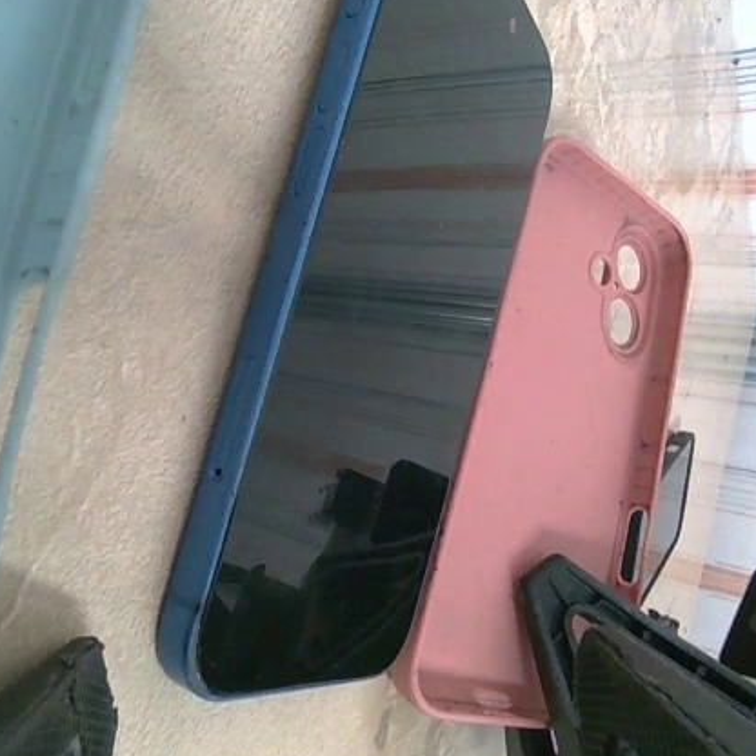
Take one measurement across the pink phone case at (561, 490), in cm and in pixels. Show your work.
Actual size ≈ 15.7 cm
Edges: (495, 723), (645, 197)
Apparent size = √((645 - 495)² + (723 - 197)²) = 547 px
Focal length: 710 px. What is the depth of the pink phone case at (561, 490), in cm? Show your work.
Distance from the camera = focal length × actual size / apparent size = 710 × 15.7 / 547 = 20.4 cm
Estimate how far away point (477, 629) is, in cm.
18.1
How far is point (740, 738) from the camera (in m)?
0.064
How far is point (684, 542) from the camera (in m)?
0.553
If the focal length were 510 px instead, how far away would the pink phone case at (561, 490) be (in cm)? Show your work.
Distance from the camera = focal length × actual size / apparent size = 510 × 15.7 / 547 = 14.6 cm
